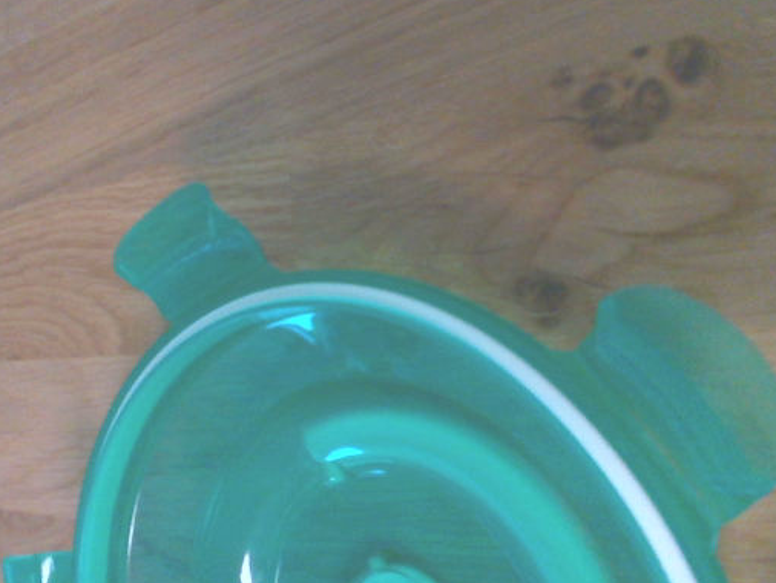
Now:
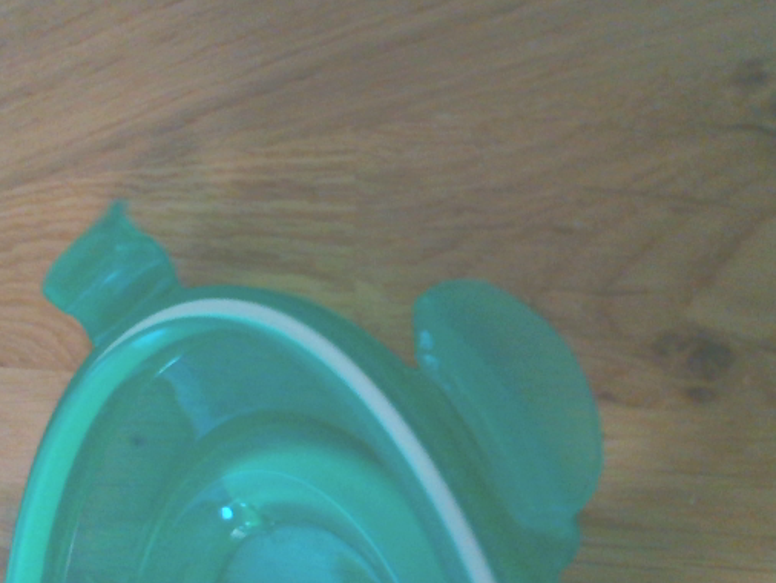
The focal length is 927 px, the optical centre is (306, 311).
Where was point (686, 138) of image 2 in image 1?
[523, 130]
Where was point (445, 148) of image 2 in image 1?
[355, 148]
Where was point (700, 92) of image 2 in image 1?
[530, 94]
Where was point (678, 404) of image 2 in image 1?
[532, 331]
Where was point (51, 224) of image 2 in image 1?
[50, 235]
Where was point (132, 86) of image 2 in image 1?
[108, 114]
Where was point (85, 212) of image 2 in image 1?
[77, 222]
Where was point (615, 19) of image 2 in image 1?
[468, 41]
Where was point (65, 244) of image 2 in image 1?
[63, 251]
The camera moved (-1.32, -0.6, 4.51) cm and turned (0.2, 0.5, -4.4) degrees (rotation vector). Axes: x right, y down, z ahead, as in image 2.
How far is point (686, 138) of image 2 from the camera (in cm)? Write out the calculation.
Same point in image 1: (523, 130)
Lens distortion: small
With the camera's turn undone = (523, 130) rotated by (-0.2, -0.5, 4.4) degrees = (527, 151)
Disparity in x = 527 - 686 = -159 px
Pixels from centre = 527 - 306 = 221 px
Depth = (focal length × move right - pixels from centre × move ahead) / disparity = (927 × (-1.32) - 221 × 4.51) / (-159) = (-1223.64 - 996.71) / (-159) = -2220.35 / (-159) = 14.0 cm
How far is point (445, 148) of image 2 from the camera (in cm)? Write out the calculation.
Same point in image 1: (355, 148)
Lens distortion: small
With the camera's turn undone = (355, 148) rotated by (-0.2, -0.5, 4.4) degrees = (359, 155)
Disparity in x = 359 - 445 = -86 px
Pixels from centre = 359 - 306 = 53 px
Depth = (focal length × move right - pixels from centre × move ahead) / disparity = (927 × (-1.32) - 53 × 4.51) / (-86) = (-1223.64 - 239.03) / (-86) = -1462.67 / (-86) = 17.0 cm
